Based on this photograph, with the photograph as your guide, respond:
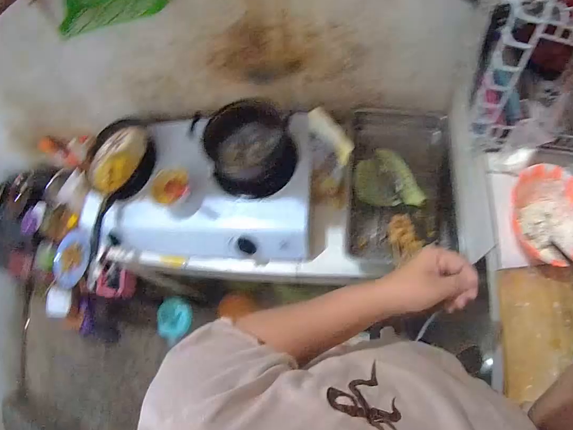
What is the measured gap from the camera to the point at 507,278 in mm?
423

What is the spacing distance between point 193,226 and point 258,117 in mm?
306

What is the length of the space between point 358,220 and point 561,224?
1.519 ft

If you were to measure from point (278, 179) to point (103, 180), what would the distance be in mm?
536

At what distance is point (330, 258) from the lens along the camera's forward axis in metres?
0.75

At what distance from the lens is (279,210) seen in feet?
2.42

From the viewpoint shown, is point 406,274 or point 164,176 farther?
point 164,176

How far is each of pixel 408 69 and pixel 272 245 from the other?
521mm

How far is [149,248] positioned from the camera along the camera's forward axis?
0.83m

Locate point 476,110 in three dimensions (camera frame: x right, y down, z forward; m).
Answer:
(0.332, -0.189, 0.484)

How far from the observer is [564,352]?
0.35 metres

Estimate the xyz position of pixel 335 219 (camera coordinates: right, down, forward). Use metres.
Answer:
(0.117, 0.011, 0.767)

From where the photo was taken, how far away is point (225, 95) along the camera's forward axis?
2.810 ft

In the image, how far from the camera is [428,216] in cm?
72.0

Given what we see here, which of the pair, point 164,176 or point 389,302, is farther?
point 164,176

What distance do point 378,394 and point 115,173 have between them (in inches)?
34.99

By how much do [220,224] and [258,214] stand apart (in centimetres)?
10.1

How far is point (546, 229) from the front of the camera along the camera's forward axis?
433 millimetres

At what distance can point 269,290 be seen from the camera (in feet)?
3.97

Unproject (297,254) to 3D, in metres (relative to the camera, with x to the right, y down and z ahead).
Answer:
(0.024, 0.093, 0.760)
